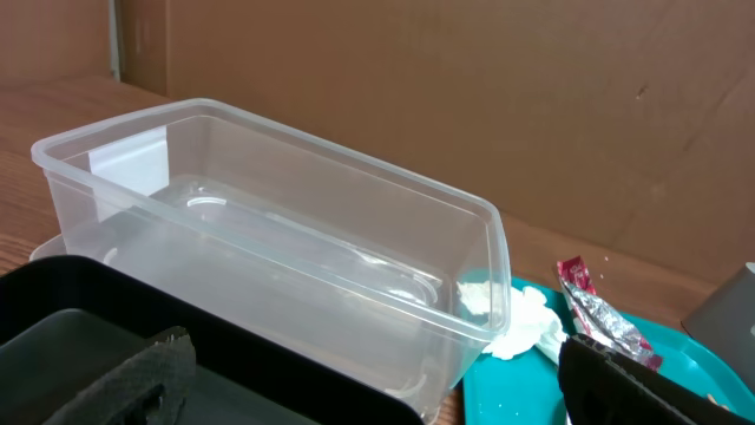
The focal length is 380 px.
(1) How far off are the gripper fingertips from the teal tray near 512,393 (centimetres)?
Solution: 26.3 cm
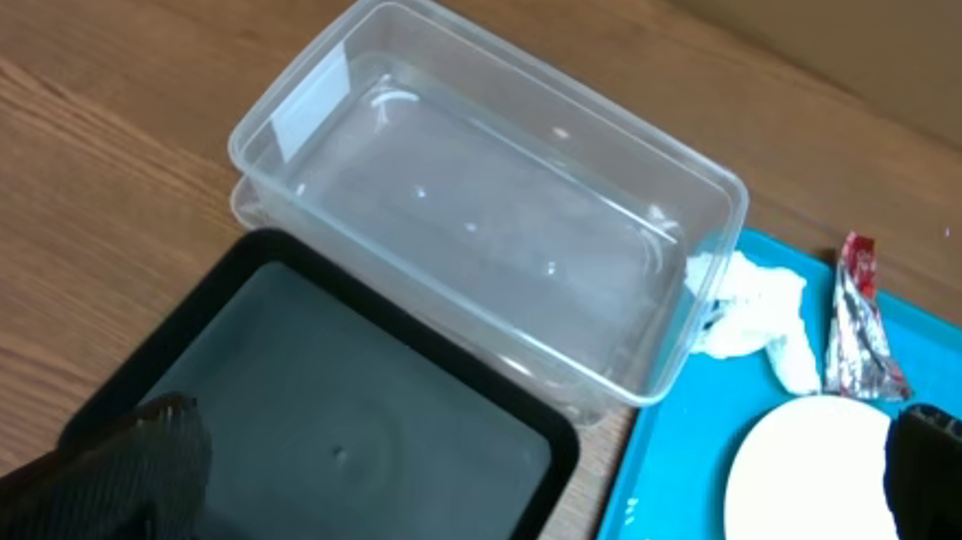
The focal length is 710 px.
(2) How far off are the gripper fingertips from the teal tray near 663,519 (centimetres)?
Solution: 44.7 cm
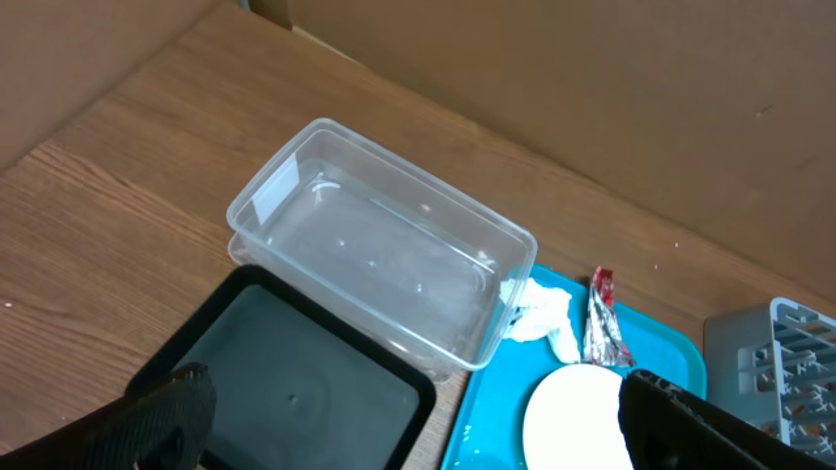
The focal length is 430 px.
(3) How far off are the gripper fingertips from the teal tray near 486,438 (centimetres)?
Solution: 44.7 cm
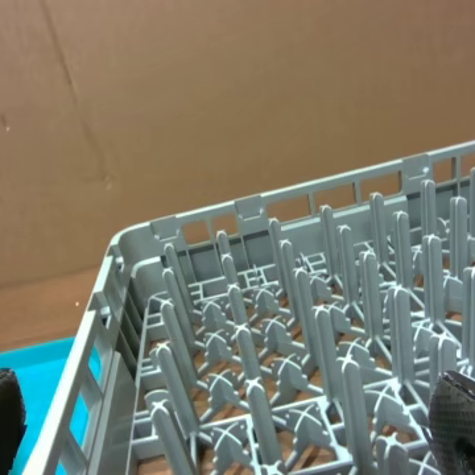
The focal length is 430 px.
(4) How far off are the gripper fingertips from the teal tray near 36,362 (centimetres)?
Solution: 41.3 cm
